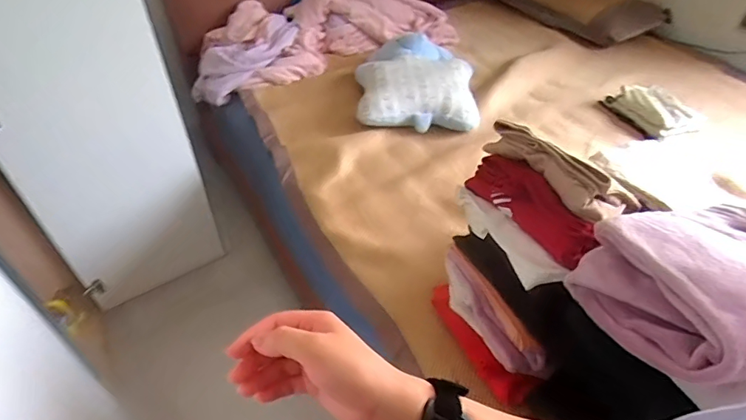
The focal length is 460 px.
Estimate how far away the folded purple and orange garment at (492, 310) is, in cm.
83.8
